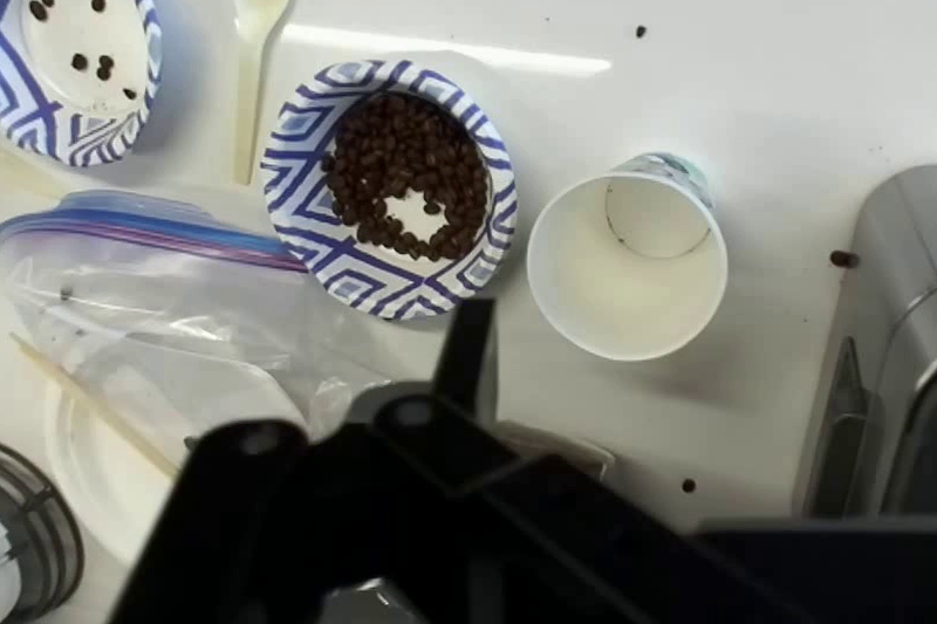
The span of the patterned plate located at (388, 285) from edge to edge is 15.0 centimetres.
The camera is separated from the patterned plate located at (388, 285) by 51.5 centimetres.
